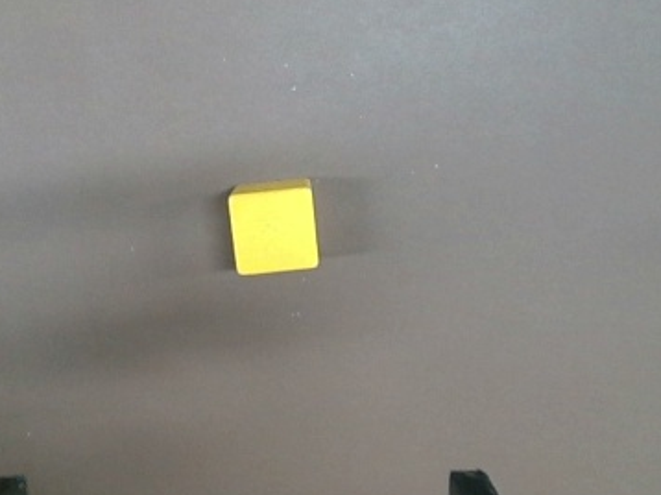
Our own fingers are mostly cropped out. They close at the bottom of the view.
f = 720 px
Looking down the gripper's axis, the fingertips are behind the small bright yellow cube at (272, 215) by 0.28 m.
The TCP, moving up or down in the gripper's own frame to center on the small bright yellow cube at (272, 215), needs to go 0.03 m up.
